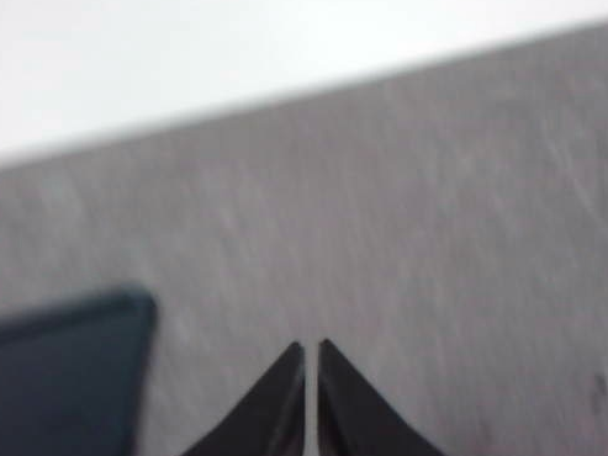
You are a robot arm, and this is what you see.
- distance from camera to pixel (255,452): 3.1 inches.
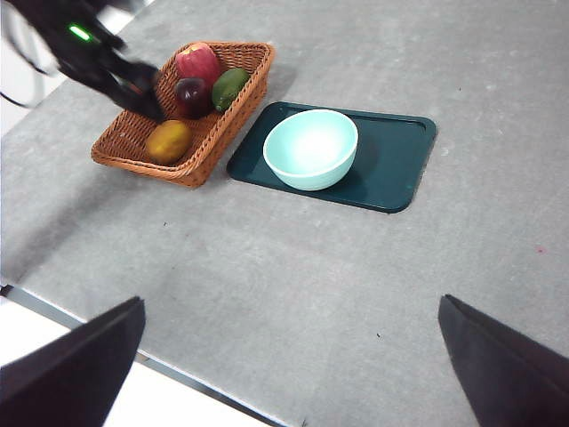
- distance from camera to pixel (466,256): 16.8 inches.
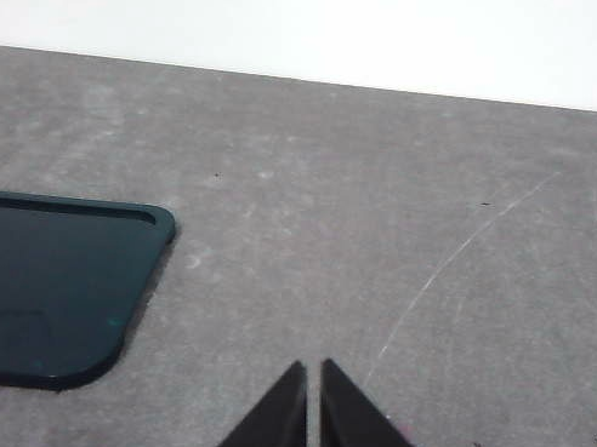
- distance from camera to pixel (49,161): 17.7 inches.
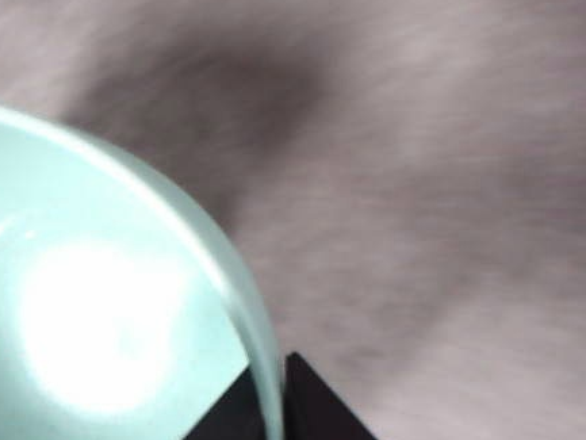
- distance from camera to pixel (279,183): 6.6 inches.
